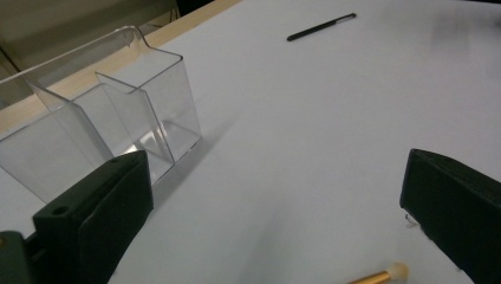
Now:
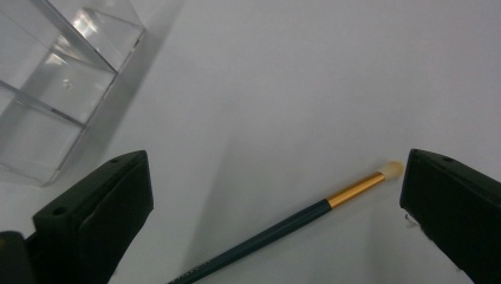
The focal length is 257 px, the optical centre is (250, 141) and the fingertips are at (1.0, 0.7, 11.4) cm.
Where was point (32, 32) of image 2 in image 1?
[129, 129]
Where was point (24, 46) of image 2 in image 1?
[118, 140]
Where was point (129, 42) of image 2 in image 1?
[188, 144]
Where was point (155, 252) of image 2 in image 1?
out of view
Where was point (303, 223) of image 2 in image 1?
out of view
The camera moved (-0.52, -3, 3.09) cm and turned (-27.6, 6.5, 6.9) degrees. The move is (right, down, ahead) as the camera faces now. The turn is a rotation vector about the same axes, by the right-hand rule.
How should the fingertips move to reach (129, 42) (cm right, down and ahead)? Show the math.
In image 1: (188, 144)
Lens distortion: small
With the camera's turn undone = (188, 144) rotated by (27.6, -6.5, -6.9) degrees = (139, 19)
Shift in y = 19 − 42 = -23 px
Pixels from centre = 19 − 141 = -122 px
Depth = (focal length × move down − pixels from centre × move ahead) ÷ shift = (257 × (-3) − (-122) × 3.09) ÷ (-23) = (-771 − (-376.98)) ÷ (-23) = -394.02 ÷ (-23) = 17.1 cm
Right of the camera ≈ -8.2 cm
Down from the camera ≈ -6.7 cm
From the fingertips = (right, down, depth) − fingertips = (-8.2, -6.7, 17.1) − (1.0, 0.7, 11.4) = (-9.2, -7.4, 5.7) cm
Between the fingers? no
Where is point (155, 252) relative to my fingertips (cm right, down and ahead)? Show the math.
In image 1: out of view, so can't triangulate
Depth ≈ 14.5 cm
Right of the camera = (x − centre x) × depth ÷ focal length = (155 − 250) × 14.5 ÷ 257 = -5.4 cm
Down from the camera = (y − centre y) × depth ÷ focal length = (252 − 141) × 14.5 ÷ 257 = 6.3 cm
From the fingertips = (right, down, depth) − fingertips = (-5.4, 6.3, 14.5) − (1.0, 0.7, 11.4) = (-6.4, 5.6, 3.1) cm
Between the fingers? no
